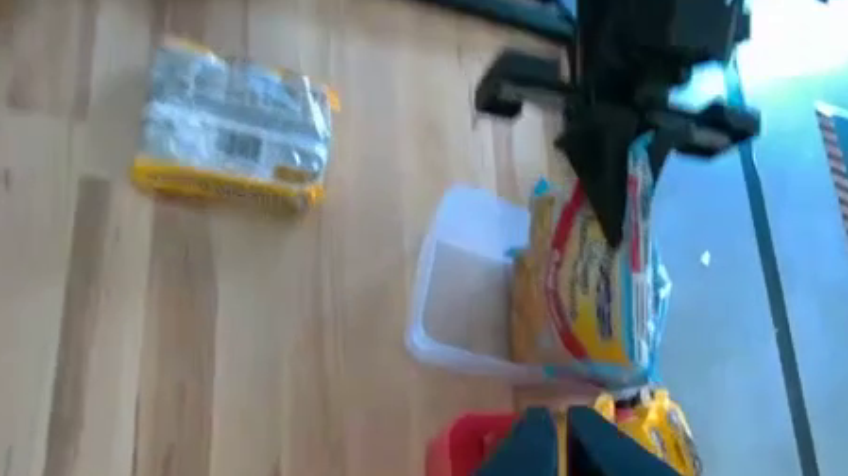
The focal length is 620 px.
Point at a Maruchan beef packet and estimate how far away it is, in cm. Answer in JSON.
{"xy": [592, 288], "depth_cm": 44.3}
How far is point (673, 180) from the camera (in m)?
1.90
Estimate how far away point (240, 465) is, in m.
0.40
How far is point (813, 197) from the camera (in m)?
2.20
